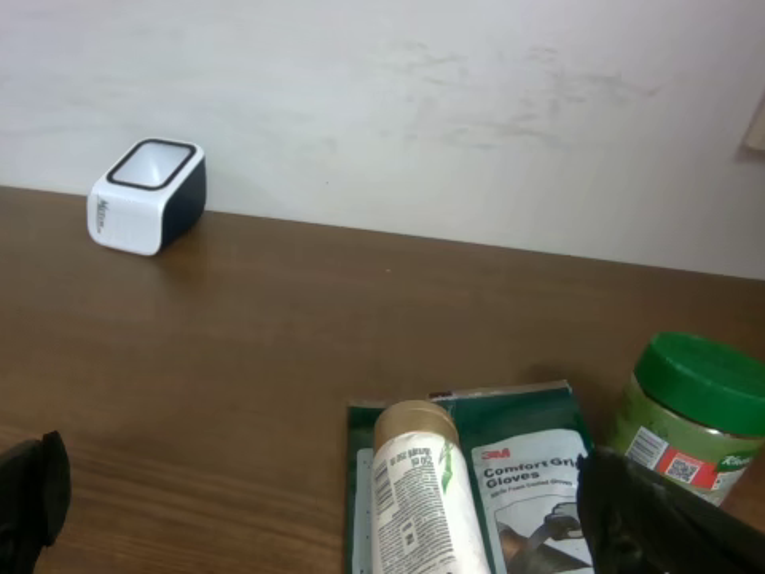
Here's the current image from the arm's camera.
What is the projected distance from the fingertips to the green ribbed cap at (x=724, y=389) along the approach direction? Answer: 138 mm
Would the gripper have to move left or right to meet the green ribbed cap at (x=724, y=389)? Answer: right
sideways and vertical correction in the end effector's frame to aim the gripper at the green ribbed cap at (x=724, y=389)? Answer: 203 mm to the right, then 81 mm down
